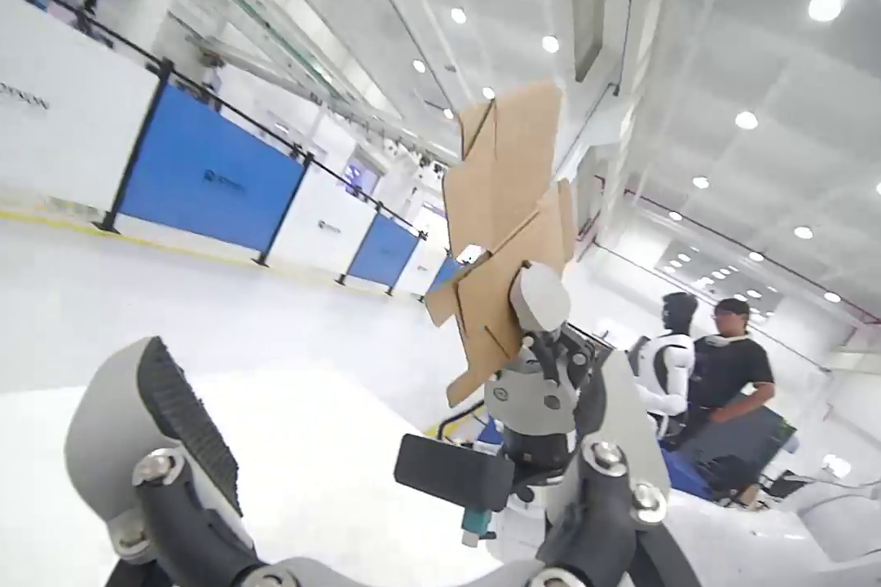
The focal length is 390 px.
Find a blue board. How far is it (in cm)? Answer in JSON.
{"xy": [202, 177], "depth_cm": 284.7}
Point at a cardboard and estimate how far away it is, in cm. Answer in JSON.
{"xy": [503, 177], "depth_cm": 20.0}
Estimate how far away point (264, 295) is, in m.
2.998
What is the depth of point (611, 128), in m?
4.571
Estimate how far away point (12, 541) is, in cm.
23.8
